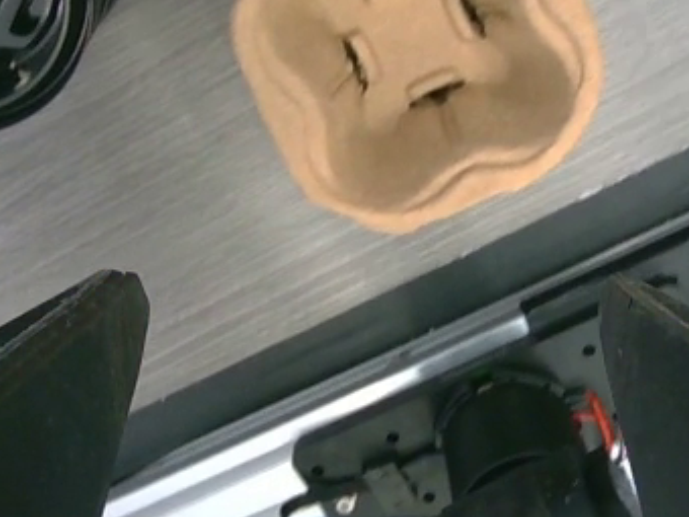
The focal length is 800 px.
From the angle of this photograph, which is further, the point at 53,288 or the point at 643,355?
the point at 53,288

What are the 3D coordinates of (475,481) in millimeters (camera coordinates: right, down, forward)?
(52, 88, 323)

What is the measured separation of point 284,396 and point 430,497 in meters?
0.088

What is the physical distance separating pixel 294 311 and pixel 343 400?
0.054 meters

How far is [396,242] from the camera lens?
0.350 m

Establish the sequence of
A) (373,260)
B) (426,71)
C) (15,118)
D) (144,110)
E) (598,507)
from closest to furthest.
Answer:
(15,118)
(598,507)
(426,71)
(144,110)
(373,260)

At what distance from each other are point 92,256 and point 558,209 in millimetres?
206

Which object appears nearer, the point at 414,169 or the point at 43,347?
the point at 43,347

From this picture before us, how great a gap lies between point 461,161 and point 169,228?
14.7cm

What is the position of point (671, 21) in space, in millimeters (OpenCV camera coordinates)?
(132, -96, 308)

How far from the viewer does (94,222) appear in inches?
13.66

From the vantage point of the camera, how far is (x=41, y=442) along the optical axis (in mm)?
109

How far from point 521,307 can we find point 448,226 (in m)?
0.058

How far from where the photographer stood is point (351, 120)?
0.900 ft

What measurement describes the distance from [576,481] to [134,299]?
17.1 cm

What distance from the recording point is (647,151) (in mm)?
330

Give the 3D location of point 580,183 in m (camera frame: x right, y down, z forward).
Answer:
(0.102, -0.032, 0.338)

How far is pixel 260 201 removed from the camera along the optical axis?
1.123 ft

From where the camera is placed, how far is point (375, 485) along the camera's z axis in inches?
15.84

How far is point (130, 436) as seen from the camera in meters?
0.402

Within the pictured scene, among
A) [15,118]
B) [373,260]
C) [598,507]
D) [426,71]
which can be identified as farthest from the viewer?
[373,260]

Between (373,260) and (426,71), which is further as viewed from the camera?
(373,260)

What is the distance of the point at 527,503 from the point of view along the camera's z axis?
0.263 m
